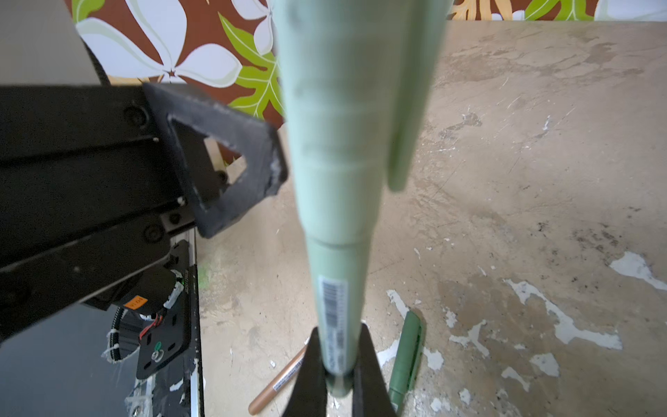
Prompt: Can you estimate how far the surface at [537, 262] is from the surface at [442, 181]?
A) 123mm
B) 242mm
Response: A

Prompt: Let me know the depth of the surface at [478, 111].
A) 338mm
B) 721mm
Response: A

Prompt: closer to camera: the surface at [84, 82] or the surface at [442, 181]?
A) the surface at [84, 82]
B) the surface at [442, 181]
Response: A

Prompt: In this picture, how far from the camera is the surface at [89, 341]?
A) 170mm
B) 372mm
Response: B

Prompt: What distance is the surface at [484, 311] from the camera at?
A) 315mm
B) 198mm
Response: B

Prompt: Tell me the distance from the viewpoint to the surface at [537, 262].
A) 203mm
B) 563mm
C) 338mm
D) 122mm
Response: A

